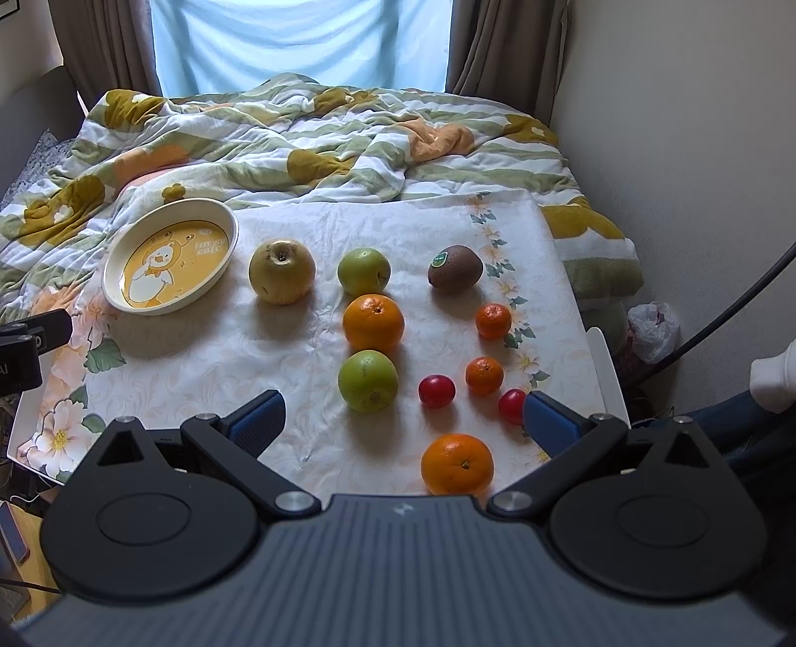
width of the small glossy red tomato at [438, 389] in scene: 3 cm
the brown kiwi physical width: 6 cm
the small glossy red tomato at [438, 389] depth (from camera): 31 cm
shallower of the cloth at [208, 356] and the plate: The cloth
